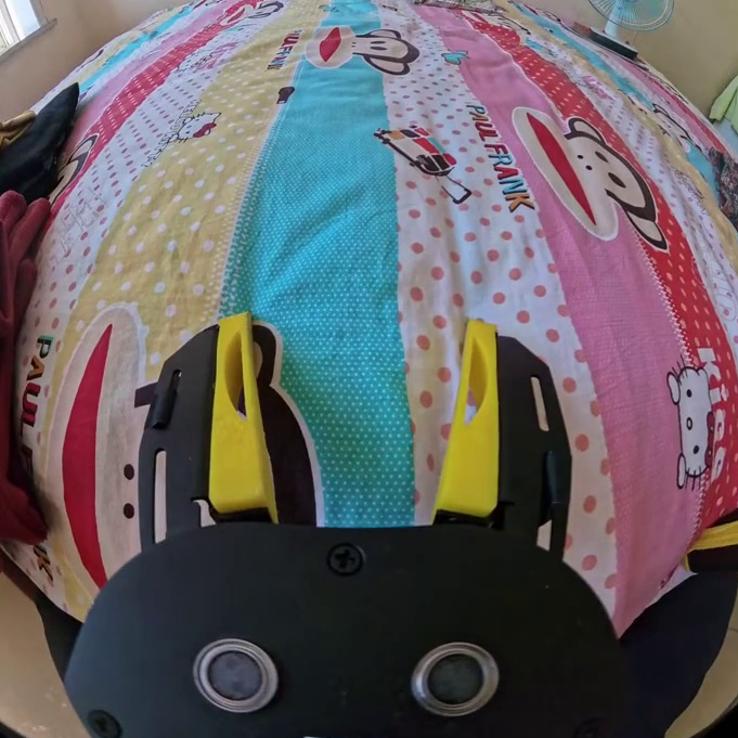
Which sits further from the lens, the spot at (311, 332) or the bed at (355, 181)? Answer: bed at (355, 181)
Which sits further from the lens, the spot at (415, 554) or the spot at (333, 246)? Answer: spot at (333, 246)
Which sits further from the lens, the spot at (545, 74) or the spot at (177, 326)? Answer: spot at (545, 74)
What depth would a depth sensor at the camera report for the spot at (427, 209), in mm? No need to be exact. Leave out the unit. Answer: 194
